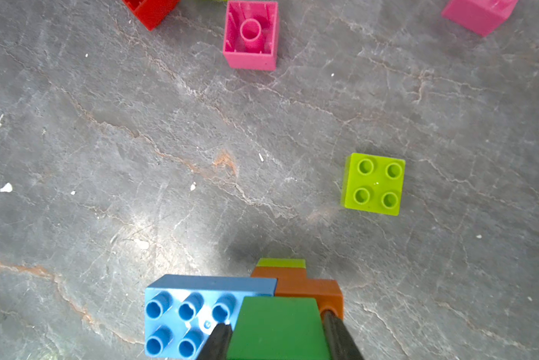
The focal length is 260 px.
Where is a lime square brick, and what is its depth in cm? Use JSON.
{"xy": [372, 183], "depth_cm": 15.3}
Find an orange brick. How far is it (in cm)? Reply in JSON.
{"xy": [308, 287], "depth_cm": 12.8}
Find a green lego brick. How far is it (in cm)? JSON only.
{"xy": [277, 339], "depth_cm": 8.4}
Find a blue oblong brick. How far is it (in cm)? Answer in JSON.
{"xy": [186, 315], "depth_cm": 12.1}
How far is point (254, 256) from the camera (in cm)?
17.9
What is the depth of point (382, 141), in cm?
17.2
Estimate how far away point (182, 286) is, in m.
0.126
